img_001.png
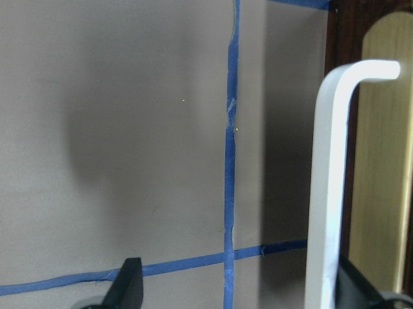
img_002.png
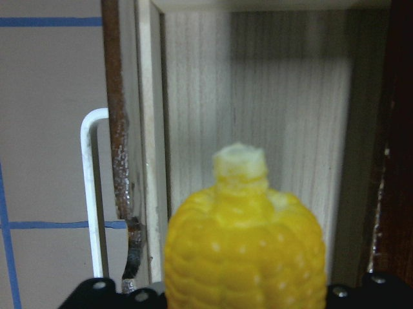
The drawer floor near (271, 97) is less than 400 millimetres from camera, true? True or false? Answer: true
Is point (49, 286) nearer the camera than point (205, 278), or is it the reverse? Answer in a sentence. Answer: The nearer one is point (205, 278).
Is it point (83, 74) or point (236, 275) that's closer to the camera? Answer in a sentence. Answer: Pretty sure it's point (236, 275).
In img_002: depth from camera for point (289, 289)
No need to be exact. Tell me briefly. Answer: 95 millimetres or so.
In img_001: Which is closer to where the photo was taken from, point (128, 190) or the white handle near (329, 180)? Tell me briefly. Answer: the white handle near (329, 180)
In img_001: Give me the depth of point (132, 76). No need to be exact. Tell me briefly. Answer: Roughly 241 millimetres.
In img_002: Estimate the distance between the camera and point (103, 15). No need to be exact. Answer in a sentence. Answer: Point (103, 15) sits about 154 millimetres away.
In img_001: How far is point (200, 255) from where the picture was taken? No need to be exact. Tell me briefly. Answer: Roughly 279 millimetres.
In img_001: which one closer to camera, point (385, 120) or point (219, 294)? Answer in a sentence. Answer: It's point (385, 120).
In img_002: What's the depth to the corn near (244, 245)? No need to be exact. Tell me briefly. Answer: Close to 98 millimetres.
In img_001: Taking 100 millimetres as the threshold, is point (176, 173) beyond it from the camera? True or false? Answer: true
